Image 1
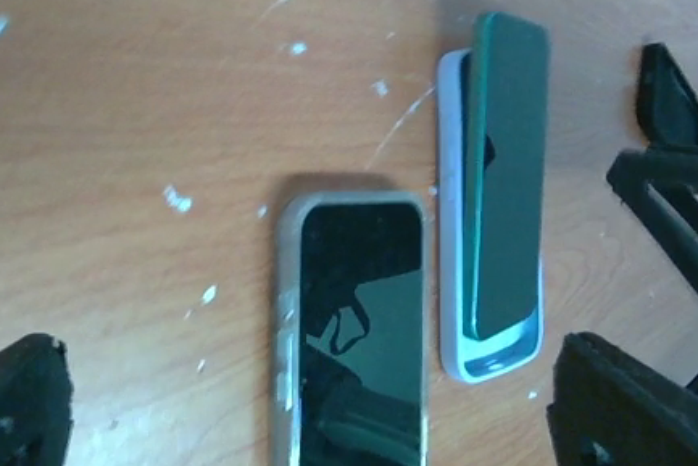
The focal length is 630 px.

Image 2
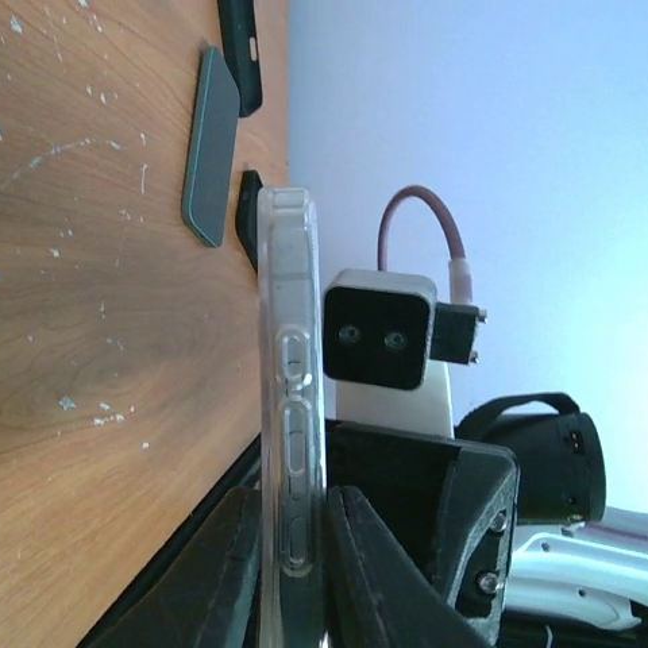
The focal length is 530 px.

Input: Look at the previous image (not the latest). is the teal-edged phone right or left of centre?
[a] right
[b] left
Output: a
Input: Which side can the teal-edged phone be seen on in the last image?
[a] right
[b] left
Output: b
